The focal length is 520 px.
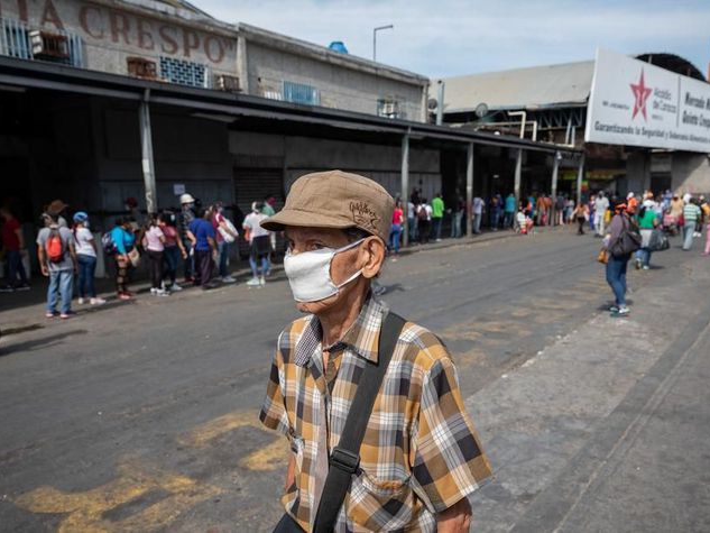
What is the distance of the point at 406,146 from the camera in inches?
664

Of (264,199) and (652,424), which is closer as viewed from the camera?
(652,424)

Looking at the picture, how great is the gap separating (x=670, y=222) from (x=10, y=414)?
2018cm

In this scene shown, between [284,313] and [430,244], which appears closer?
[284,313]

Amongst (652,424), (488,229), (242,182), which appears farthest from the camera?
(488,229)

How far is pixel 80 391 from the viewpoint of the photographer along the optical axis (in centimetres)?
516

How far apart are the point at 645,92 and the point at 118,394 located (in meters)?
30.8

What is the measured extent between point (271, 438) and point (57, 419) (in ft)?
6.53

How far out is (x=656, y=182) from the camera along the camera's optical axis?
3853 centimetres

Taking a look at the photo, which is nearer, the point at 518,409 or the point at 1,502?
the point at 1,502

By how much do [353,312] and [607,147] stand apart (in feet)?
111

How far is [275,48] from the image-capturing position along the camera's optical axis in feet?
55.9

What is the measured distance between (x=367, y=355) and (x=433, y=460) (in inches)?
13.6

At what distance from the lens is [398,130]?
16394 millimetres

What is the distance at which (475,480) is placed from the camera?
56.6 inches

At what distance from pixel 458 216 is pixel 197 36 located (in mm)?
12098

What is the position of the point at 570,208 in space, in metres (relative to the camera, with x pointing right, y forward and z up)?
(12.10, 29.41, 3.28)

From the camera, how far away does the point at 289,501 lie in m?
1.74

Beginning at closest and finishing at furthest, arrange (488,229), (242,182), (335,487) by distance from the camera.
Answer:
(335,487) → (242,182) → (488,229)

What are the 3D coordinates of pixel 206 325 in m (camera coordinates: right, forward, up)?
(-2.22, 7.71, -0.89)

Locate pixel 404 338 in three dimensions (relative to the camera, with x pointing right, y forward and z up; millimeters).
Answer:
(144, 1525, -211)

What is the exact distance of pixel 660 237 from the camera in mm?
12316

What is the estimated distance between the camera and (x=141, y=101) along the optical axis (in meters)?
10.0
